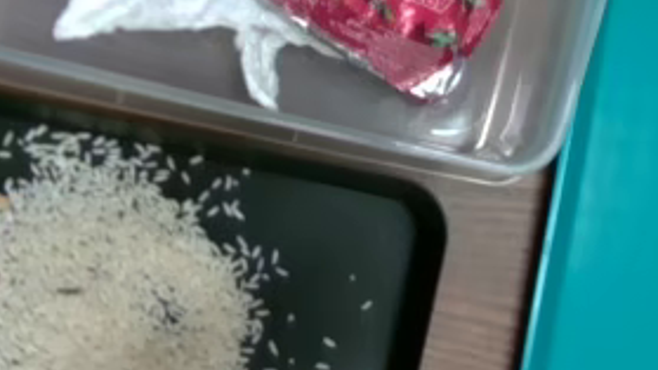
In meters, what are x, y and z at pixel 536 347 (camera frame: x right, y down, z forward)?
(0.102, 0.080, 0.367)

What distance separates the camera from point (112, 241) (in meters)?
0.375

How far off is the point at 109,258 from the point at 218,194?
0.059 m

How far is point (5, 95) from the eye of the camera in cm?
37.4

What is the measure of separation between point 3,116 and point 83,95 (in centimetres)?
3.9

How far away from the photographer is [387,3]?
0.338 m

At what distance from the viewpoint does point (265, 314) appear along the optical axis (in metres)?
0.374

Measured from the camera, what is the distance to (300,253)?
37.5cm

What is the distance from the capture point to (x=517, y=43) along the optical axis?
37.4 centimetres

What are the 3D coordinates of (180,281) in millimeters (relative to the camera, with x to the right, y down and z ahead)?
(-70, 47, 374)

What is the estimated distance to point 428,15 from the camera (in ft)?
1.103

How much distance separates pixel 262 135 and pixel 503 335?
0.507 ft

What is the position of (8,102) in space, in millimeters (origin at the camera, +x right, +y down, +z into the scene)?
(-149, -38, 374)

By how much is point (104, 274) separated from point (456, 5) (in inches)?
8.11

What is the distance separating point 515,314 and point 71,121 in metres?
0.234

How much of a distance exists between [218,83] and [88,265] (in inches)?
4.18

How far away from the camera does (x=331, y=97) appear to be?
37.2cm

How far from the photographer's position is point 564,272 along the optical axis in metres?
0.373
